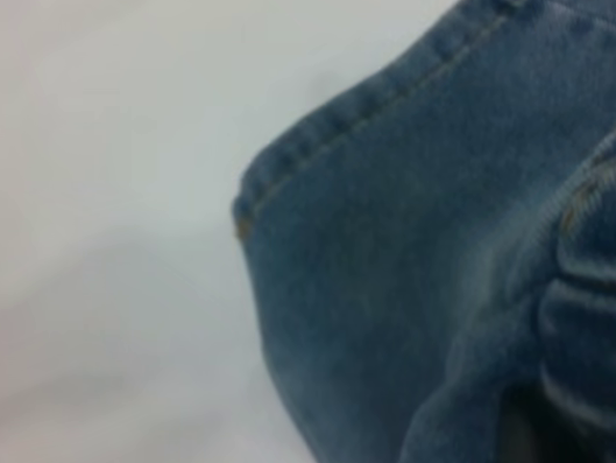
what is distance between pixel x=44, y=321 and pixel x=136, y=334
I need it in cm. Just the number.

5.7

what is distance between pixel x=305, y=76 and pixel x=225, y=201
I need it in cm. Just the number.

6.7

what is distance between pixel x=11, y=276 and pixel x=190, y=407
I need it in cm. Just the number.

13.7

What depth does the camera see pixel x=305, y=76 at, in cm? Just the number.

32.1

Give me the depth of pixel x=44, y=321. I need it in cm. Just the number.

33.6

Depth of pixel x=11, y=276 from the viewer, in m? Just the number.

0.359

